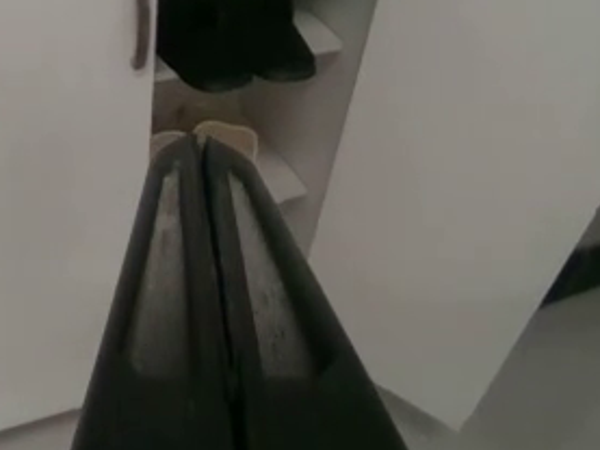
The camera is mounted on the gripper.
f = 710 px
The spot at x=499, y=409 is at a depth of 45.5 in.
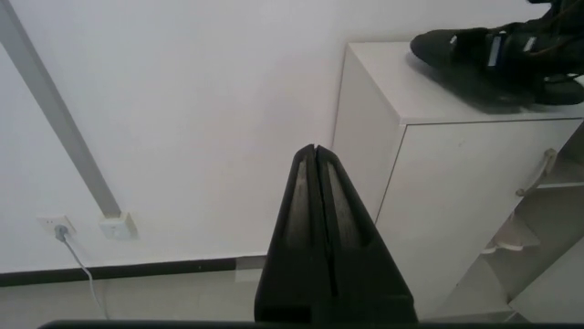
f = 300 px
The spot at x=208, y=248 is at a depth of 36.2 in.
